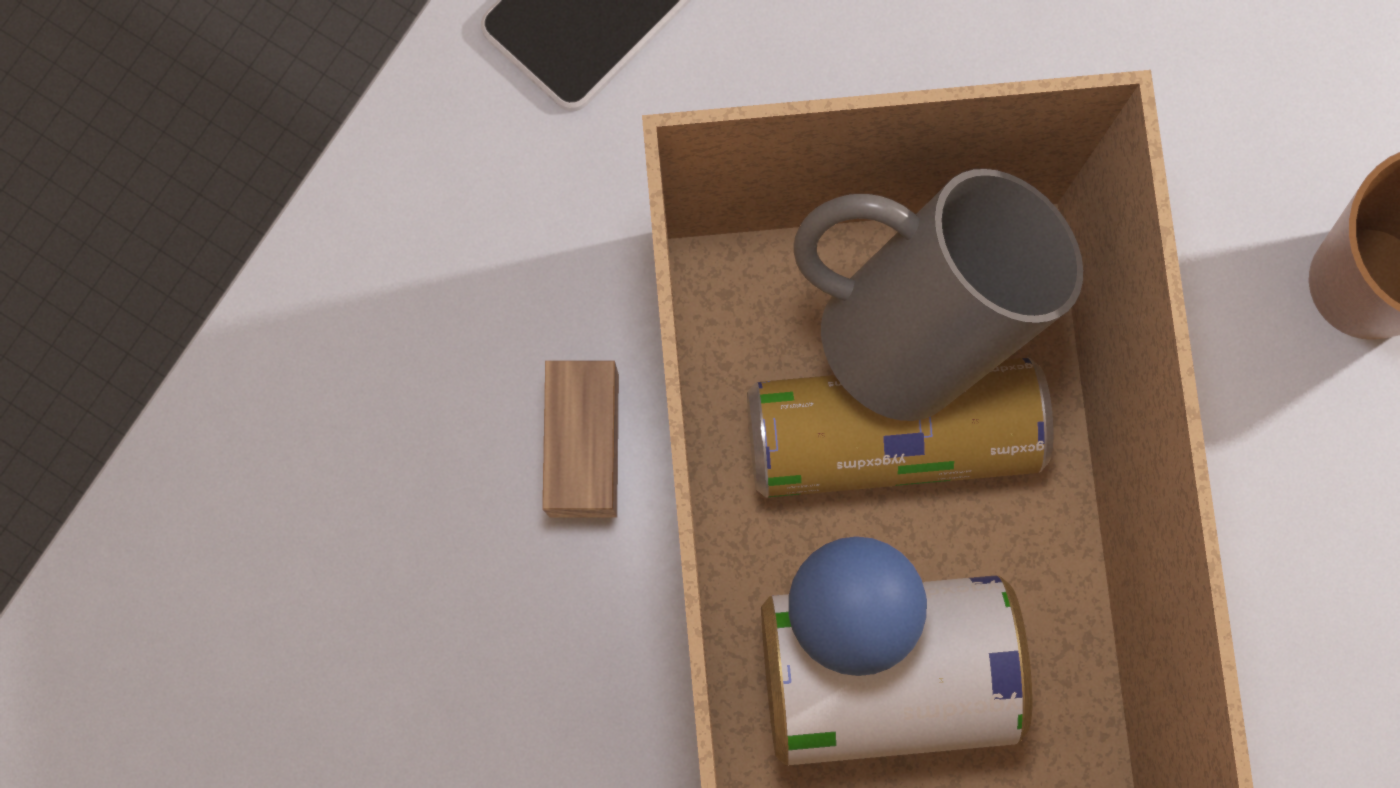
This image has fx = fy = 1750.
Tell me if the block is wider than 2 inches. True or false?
False
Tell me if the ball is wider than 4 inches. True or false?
False
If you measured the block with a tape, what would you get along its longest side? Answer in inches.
~2.8 inches
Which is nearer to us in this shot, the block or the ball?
The ball
